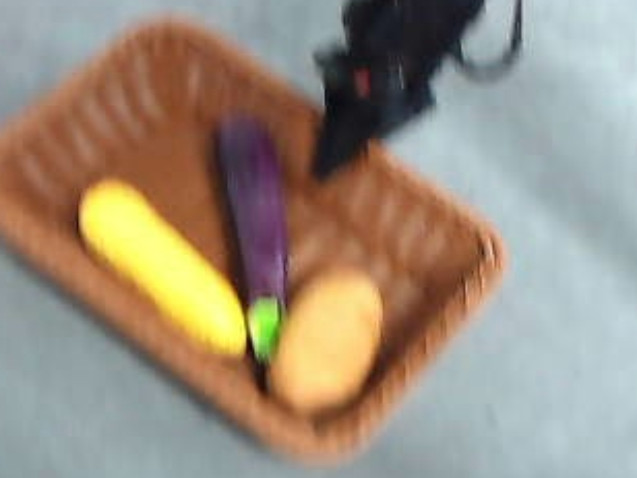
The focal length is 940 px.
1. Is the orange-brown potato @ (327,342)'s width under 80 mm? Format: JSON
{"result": true}
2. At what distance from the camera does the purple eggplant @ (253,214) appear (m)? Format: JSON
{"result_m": 0.621}
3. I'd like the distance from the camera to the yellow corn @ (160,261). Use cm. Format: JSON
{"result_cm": 57.7}
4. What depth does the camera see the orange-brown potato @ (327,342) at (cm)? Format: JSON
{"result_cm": 55.8}
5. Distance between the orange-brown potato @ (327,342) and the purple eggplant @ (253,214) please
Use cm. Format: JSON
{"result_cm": 11.9}
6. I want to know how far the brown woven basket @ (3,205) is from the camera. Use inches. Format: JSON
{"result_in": 22.1}
